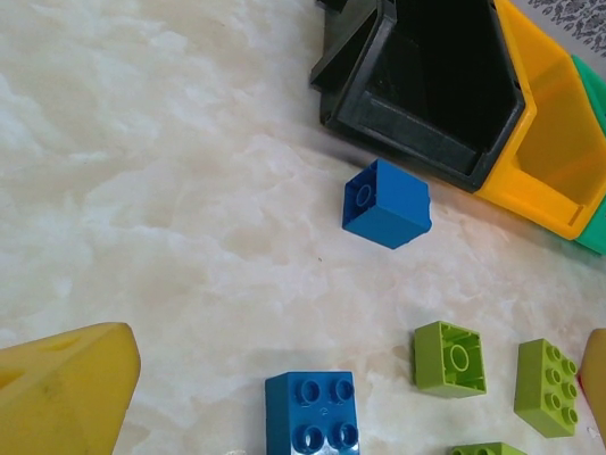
Prompt: Suppose the lime green single-stud brick seen at (448, 352) is pushed on its left side, camera view. Does it slide toward the blue brick seen at (309, 404)?
Response: no

Prompt: Someone told to hand over the right one of the lime green single-stud brick seen at (448, 352) and the blue brick seen at (309, 404), as seen in this photo, gives the lime green single-stud brick seen at (448, 352). Was that wrong?
Response: no

